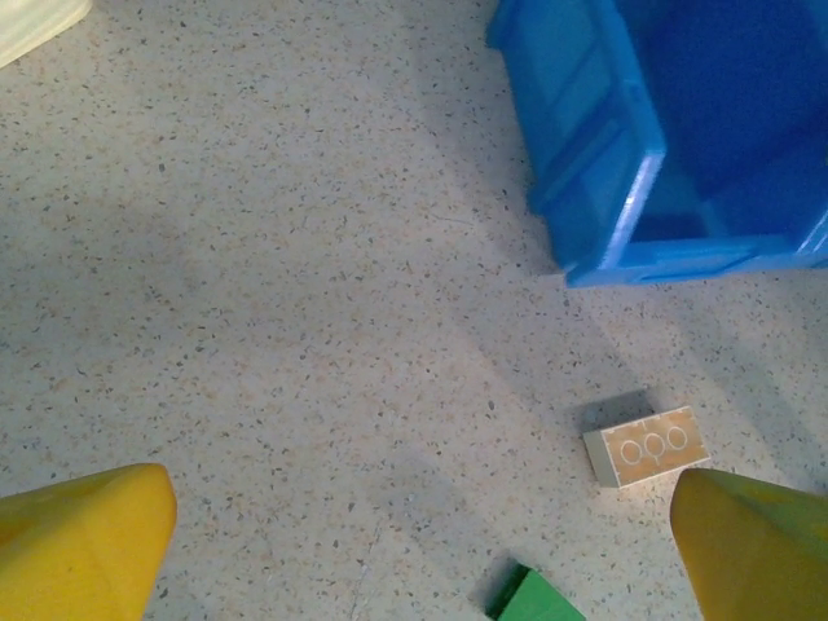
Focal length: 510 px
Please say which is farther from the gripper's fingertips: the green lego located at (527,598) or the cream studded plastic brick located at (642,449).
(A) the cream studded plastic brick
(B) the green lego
(A)
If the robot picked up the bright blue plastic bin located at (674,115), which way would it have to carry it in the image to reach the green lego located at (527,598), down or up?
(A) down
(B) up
(A)
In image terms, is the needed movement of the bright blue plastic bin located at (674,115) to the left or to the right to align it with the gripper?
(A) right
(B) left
(B)
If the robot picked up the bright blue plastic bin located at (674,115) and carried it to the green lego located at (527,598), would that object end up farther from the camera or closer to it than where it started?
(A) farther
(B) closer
(B)
